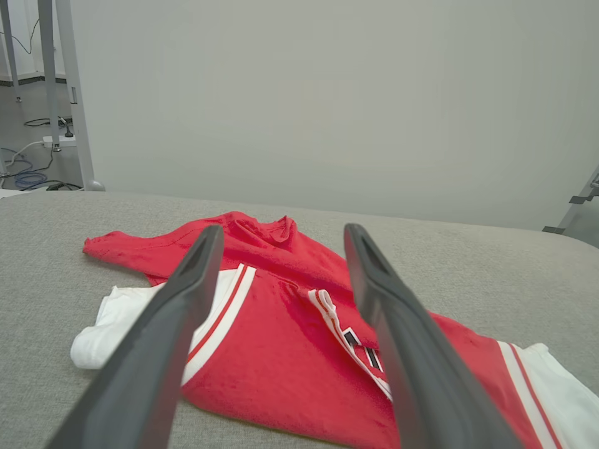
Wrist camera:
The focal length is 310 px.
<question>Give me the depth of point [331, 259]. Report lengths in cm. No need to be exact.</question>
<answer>Approx. 37 cm.</answer>
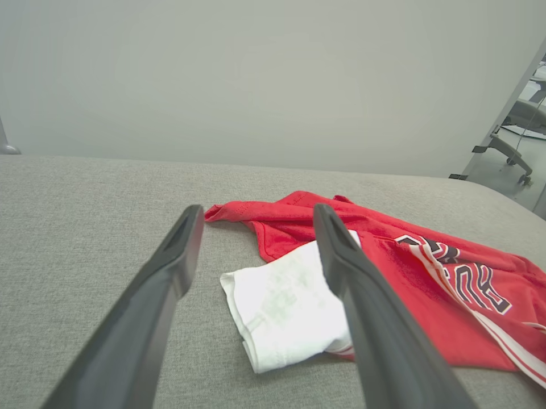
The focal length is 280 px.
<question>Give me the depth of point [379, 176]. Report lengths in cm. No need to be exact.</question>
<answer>Approx. 53 cm.</answer>
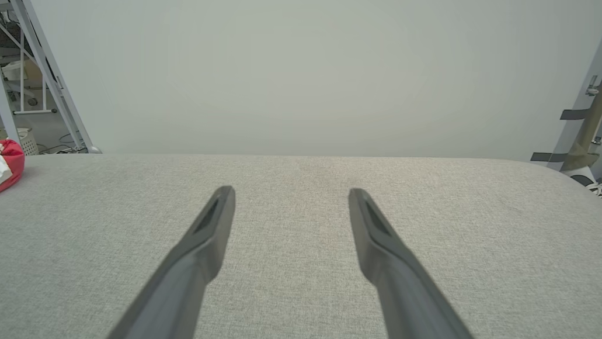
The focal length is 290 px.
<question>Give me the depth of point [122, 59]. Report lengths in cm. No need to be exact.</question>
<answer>Approx. 65 cm.</answer>
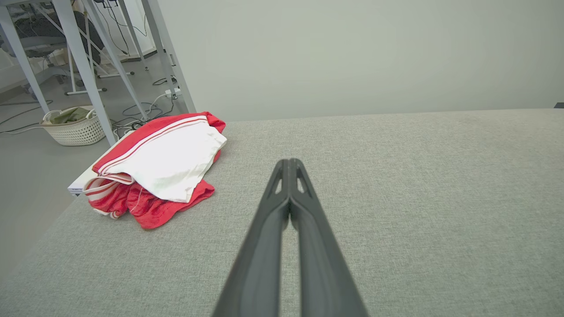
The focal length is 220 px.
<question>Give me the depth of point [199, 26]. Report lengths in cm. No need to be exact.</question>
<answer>Approx. 57 cm.</answer>
